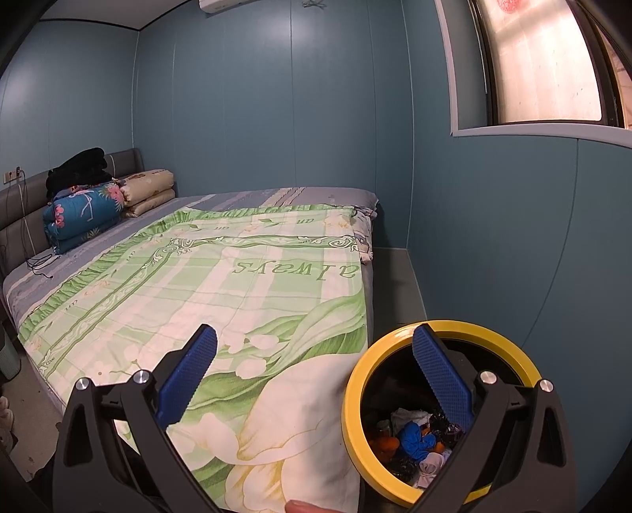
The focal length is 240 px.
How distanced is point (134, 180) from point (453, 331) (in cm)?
218.2

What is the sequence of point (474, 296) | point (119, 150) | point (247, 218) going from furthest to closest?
point (119, 150) → point (247, 218) → point (474, 296)

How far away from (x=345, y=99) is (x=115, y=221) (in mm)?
1887

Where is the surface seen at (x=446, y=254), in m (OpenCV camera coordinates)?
(0.540, -0.010, 0.902)

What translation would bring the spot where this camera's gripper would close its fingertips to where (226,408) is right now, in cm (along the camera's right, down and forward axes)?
(-12.4, 17.2, 14.1)

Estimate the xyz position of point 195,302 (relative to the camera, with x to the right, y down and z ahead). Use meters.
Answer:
(-0.285, 0.109, 0.518)

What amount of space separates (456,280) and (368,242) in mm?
362

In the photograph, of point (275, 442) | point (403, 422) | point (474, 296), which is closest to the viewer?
point (275, 442)

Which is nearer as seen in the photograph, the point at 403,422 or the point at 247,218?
the point at 403,422

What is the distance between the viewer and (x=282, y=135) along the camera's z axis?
165.6 centimetres

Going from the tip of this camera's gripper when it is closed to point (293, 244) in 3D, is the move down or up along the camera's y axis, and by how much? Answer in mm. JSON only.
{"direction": "up", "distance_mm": 77}

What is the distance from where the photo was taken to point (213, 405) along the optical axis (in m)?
0.272

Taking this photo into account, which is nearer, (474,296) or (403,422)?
(403,422)

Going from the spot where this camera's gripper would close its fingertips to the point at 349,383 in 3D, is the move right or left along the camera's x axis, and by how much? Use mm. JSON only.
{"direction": "right", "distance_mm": 37}

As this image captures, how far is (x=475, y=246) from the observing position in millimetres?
621

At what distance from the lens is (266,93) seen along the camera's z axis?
59.98 inches

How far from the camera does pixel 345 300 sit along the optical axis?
0.514 metres

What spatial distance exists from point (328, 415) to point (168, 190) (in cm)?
227.1

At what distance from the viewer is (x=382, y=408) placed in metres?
0.365

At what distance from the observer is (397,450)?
297 mm

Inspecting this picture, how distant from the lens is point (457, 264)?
76.6 centimetres

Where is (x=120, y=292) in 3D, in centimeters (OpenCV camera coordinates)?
(-59.5, 10.8, 55.7)

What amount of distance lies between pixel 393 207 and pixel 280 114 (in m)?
1.103

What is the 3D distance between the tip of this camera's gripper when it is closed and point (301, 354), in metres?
0.273

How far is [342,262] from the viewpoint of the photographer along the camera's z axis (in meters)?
0.654

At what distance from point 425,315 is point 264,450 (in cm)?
108.8
